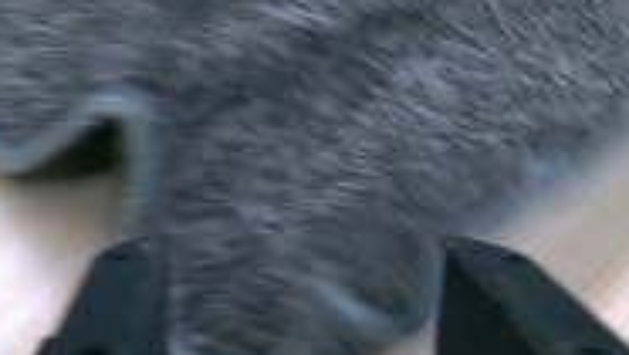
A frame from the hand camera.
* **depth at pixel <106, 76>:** 18.0cm
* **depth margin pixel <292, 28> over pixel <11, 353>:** 5.9cm
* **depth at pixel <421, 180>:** 17.8cm
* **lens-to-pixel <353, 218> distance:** 16.7cm
